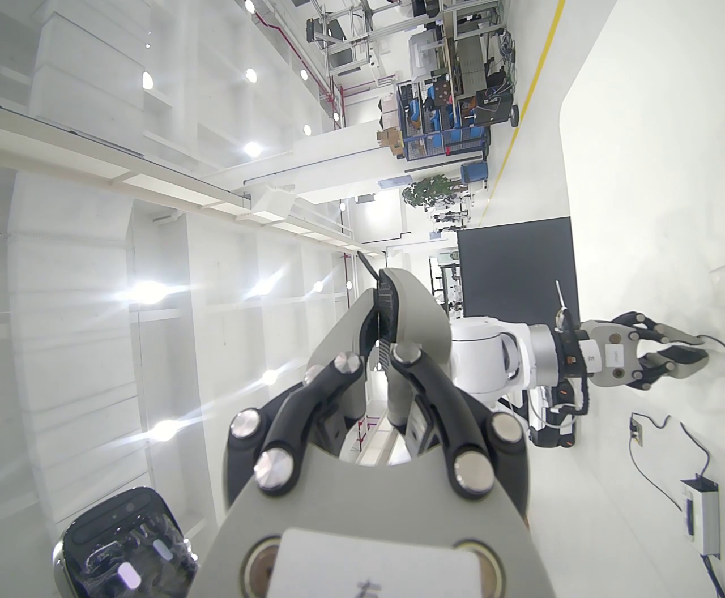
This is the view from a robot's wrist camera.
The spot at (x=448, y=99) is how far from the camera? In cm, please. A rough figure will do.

Approximately 376 centimeters.

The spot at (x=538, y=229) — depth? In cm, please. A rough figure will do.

I'd say 163 centimeters.

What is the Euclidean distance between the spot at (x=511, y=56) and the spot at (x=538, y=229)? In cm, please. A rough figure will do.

It's about 281 centimeters.

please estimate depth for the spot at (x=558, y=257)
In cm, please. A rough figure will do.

Maybe 162 centimeters.

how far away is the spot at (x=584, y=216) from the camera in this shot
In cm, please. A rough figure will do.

56 centimeters.

